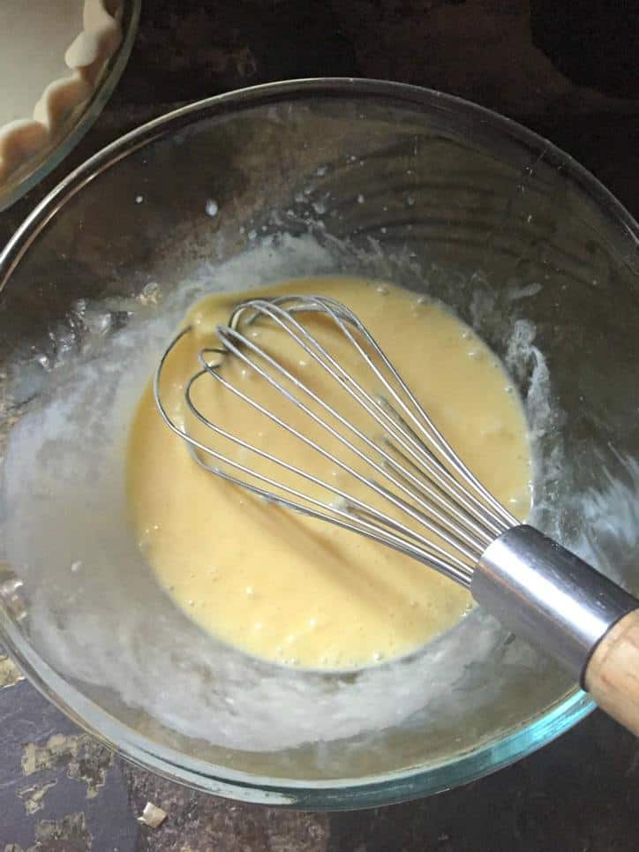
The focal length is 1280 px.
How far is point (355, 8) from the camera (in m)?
0.495
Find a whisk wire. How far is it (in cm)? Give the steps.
Location: (384, 455)
Edge pixels: (188, 327), (484, 545)
Apparent size = √((484 - 188)² + (545 - 327)²) = 368 px
Real size ≈ 13.1 cm
Depth = focal length × real size / apparent size = 1280 × 13.1 / 368 = 45.6 cm
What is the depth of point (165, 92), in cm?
49.4
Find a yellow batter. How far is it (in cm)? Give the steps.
Location: (294, 553)
Edge pixels: (184, 609), (488, 351)
Apparent size = √((488 - 184)² + (609 - 351)²) = 399 px
Real size ≈ 14.8 cm
Depth = focal length × real size / apparent size = 1280 × 14.8 / 399 = 47.5 cm
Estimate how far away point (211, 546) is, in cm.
47.4
